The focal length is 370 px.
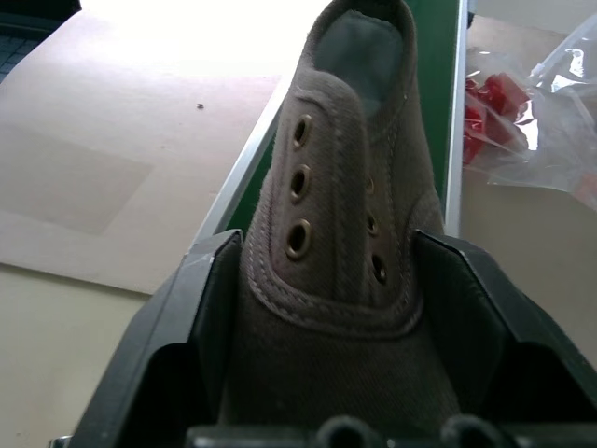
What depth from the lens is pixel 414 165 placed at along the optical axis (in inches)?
4.43

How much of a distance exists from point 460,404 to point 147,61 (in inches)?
12.23

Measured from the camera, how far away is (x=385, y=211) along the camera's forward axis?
0.320ft

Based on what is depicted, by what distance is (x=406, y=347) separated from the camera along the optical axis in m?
0.08

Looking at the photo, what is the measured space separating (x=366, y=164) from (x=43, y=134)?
238 mm

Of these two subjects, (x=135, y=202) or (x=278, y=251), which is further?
(x=135, y=202)

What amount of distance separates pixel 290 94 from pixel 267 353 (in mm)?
69

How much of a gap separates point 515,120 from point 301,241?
22.7cm

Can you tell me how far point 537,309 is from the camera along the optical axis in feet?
0.21

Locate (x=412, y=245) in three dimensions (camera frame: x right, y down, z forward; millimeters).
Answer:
(31, 6, 101)

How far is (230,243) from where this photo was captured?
0.09 m

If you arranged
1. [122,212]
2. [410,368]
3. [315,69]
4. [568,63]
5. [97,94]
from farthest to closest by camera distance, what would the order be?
[568,63]
[97,94]
[122,212]
[315,69]
[410,368]

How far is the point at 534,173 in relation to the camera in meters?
0.24

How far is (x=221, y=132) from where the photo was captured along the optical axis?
25.4 centimetres

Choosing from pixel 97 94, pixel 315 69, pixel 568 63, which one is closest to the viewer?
pixel 315 69

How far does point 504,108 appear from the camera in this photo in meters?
0.24

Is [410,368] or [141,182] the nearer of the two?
[410,368]

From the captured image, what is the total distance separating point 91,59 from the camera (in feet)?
0.93

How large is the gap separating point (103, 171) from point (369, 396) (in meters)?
0.21

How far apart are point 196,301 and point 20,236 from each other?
179 mm

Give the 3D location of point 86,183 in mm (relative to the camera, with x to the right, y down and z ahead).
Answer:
(-126, -25, 216)

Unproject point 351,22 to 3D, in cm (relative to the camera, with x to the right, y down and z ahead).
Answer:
(1.7, -6.7, 12.0)
